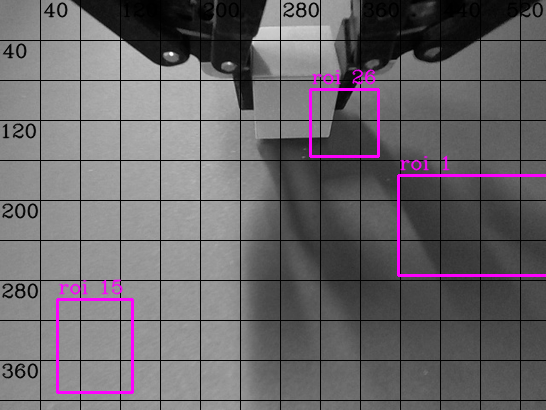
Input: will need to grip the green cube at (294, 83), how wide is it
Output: approximately 3.4 cm
